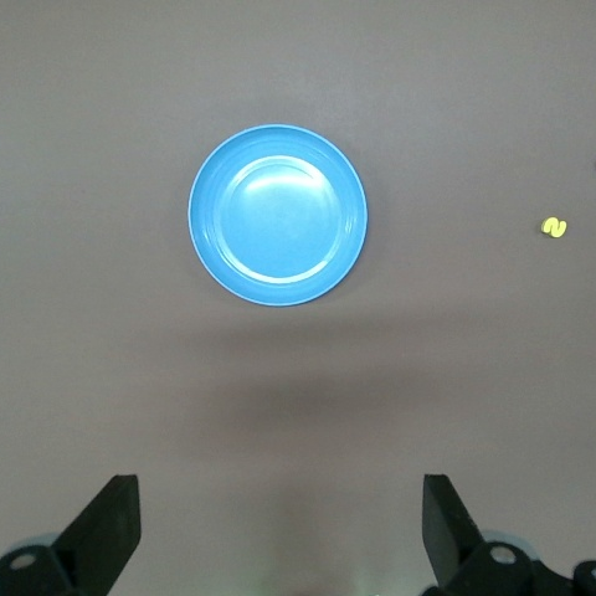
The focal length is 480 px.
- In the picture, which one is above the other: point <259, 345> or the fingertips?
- Point <259, 345>.
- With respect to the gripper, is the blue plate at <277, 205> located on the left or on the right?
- Left.
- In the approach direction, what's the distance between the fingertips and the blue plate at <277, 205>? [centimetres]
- Approximately 39.3 cm.
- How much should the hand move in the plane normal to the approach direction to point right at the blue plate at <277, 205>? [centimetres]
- Left: 3.1 cm, up: 13.9 cm.
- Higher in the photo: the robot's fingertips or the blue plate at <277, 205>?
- The blue plate at <277, 205>.
